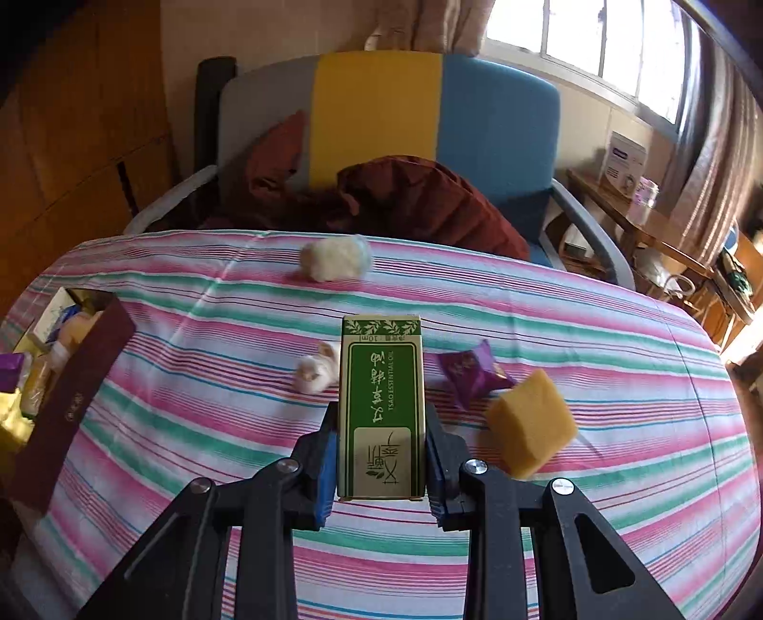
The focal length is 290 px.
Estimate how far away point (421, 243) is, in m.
0.394
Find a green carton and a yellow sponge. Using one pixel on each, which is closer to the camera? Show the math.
Green carton: pixel (382, 433), depth: about 9.7 cm
Yellow sponge: pixel (531, 420), depth: about 18.2 cm
Compare the depths: 9.7 < 18.2
Closer to the camera: green carton
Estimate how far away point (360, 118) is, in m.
0.683
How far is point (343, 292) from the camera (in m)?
0.315
